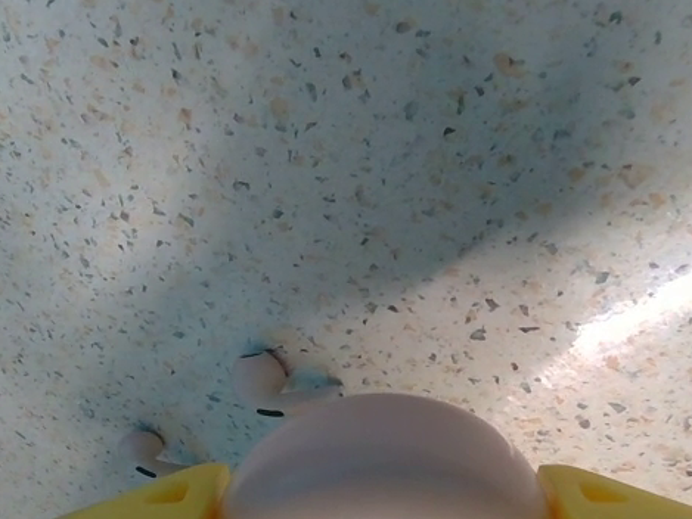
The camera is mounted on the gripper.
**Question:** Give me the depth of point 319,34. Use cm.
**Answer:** Estimated at 11.0 cm.

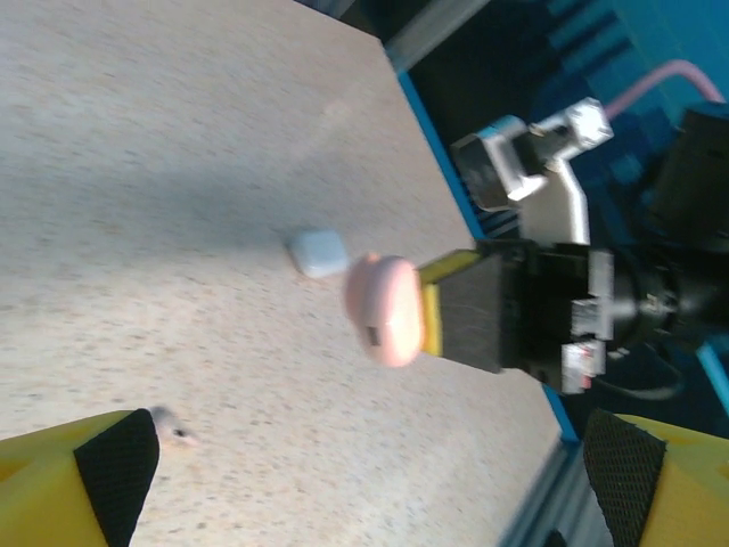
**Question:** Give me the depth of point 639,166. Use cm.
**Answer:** Estimated at 61.3 cm.

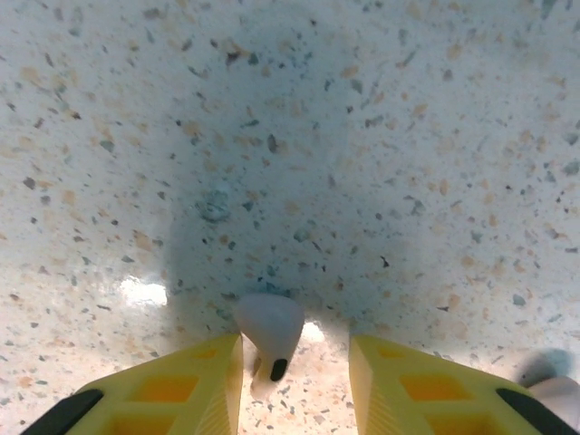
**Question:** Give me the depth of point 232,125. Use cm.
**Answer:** Estimated at 7.5 cm.

